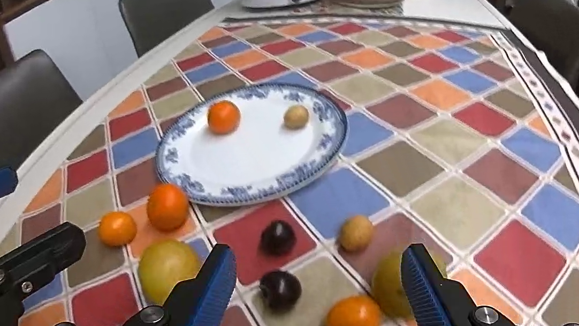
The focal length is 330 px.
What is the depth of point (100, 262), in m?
0.247
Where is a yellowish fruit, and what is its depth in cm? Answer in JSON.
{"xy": [169, 261], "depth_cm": 20.1}
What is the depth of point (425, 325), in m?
0.088
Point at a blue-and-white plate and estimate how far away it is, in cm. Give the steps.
Pixel: (264, 160)
Opposite edges: (157, 172), (345, 118)
Size in pixels = √((345 - 157)² + (172 - 118)²) = 196 px
Real size ≈ 21.3 cm
Distance = focal length · real size / size in pixels = 330 · 21.3 / 196 = 35.9 cm
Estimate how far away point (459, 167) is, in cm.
31.3
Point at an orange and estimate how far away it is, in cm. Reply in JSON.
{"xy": [353, 317], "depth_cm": 18.1}
